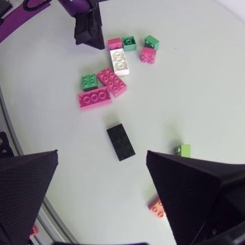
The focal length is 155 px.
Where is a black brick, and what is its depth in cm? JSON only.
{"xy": [121, 141], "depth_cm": 27.5}
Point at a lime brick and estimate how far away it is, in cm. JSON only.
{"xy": [183, 149], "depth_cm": 23.9}
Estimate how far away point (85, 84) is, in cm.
32.2
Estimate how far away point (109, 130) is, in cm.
28.4
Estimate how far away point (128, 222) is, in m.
0.241
